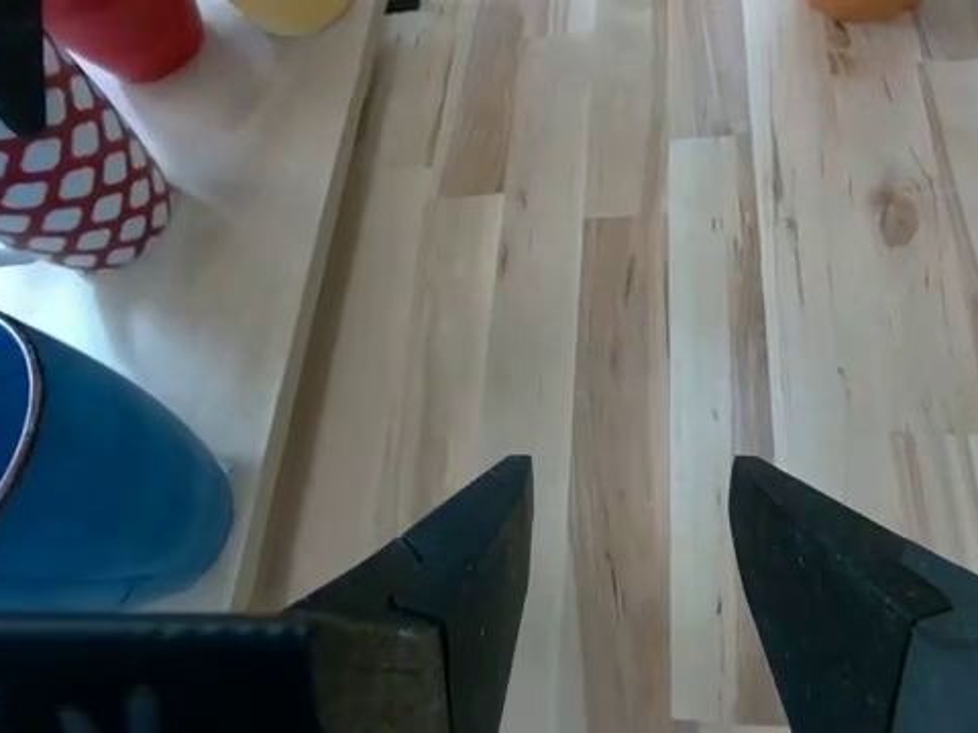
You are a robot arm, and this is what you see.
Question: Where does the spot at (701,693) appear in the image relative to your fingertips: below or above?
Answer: Below

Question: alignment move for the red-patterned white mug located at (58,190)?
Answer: Left 22.7 cm and up 3.4 cm

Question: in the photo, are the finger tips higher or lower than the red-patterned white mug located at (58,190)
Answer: Lower

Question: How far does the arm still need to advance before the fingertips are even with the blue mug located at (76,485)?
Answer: 5.7 cm

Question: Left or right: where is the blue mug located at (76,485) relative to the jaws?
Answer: Left

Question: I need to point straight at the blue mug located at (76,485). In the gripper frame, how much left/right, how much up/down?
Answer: Left 14.6 cm and down 3.3 cm

